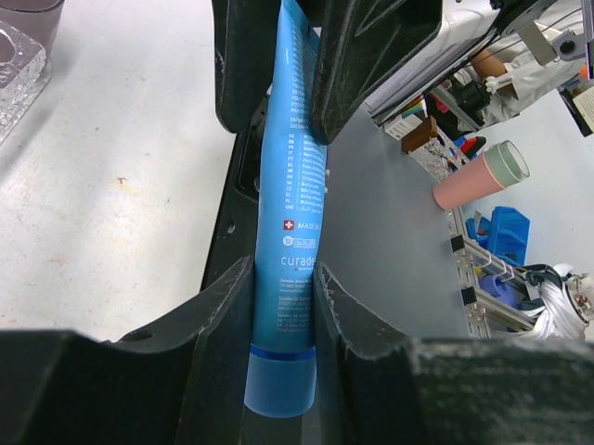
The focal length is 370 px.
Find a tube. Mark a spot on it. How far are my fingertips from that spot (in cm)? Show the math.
Where the fingertips would meet: pixel (282, 268), depth ≈ 14.9 cm
Tube: pixel (281, 370), depth ≈ 12.8 cm
Ahead = object depth − fingertip depth = 12.8 − 14.9 = -2.1 cm
Right of the fingertips ≈ 0.0 cm
Down from the fingertips ≈ 3.4 cm
Total distance = √(ahead² + right² + down²) = √((-2.1)² + 0.0² + 3.4²) = 4.0 cm
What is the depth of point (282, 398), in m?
0.13
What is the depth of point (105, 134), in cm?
37.2
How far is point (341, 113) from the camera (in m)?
0.13
